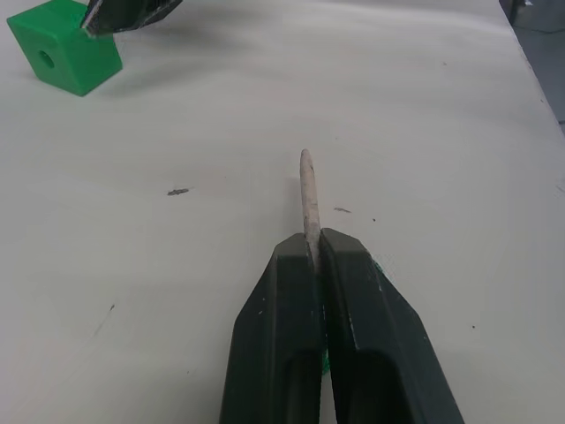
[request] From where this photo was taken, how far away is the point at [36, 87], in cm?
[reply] approx. 17.1 cm
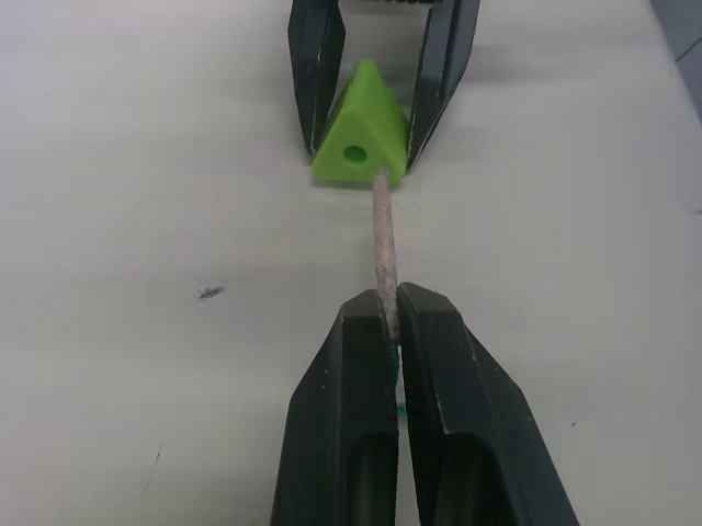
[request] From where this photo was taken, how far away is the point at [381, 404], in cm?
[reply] approx. 6.1 cm
